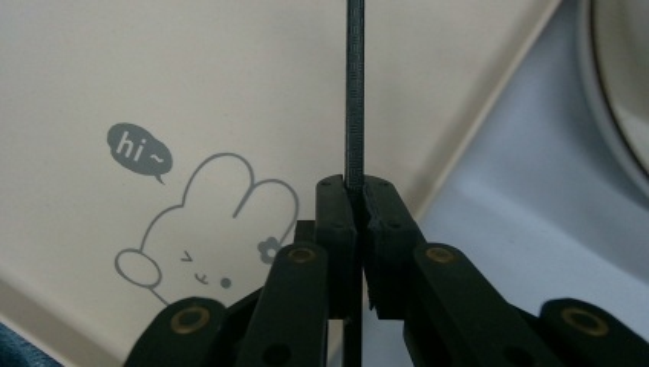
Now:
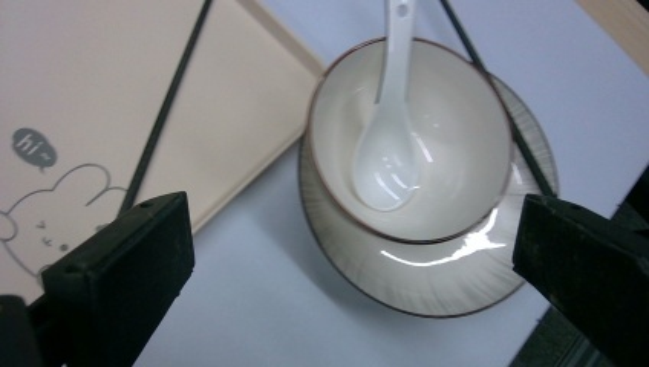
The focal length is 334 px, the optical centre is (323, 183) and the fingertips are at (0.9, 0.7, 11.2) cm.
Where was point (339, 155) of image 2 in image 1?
out of view
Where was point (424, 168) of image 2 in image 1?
out of view
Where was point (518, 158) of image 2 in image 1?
out of view
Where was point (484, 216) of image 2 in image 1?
out of view
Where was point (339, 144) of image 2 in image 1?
out of view
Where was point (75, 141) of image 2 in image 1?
[187, 126]
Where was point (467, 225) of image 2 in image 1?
out of view
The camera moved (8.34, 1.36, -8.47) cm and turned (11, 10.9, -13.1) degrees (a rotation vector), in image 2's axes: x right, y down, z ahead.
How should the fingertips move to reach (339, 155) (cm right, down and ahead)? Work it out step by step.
Match in image 1: out of view, so can't triangulate
Depth: about 20.9 cm
Right of the camera = (x - centre x) * depth / focal length = (339 - 323) * 20.9 / 334 = 1.0 cm
Down from the camera = (y - centre y) * depth / focal length = (155 - 183) * 20.9 / 334 = -1.8 cm
Offset = (right, down, depth) - fingertips = (1.0, -1.8, 20.9) - (0.9, 0.7, 11.2) = (0.1, -2.5, 9.7) cm
Is that point where the fingertips would close? no
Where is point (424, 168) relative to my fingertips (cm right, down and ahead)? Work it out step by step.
Match in image 1: out of view, so can't triangulate
Depth: about 23.0 cm
Right of the camera = (x - centre x) * depth / focal length = (424 - 323) * 23.0 / 334 = 7.0 cm
Down from the camera = (y - centre y) * depth / focal length = (168 - 183) * 23.0 / 334 = -1.0 cm
Offset = (right, down, depth) - fingertips = (7.0, -1.0, 23.0) - (0.9, 0.7, 11.2) = (6.1, -1.7, 11.8) cm
Is that point where the fingertips would close? no
